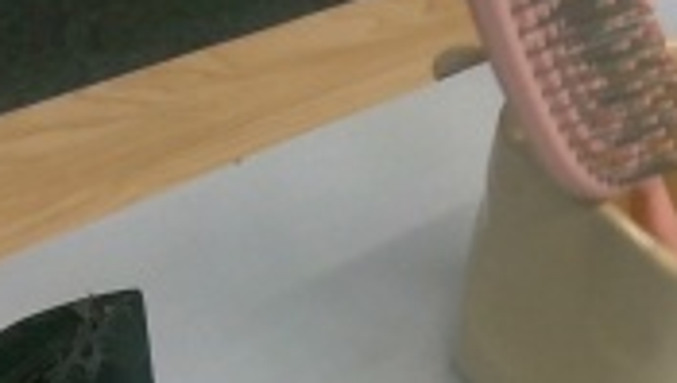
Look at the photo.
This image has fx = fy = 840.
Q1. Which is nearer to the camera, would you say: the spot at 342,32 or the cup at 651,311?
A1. cup at 651,311

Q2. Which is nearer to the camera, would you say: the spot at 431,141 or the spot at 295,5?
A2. spot at 431,141

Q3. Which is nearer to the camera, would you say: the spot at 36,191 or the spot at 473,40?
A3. spot at 36,191

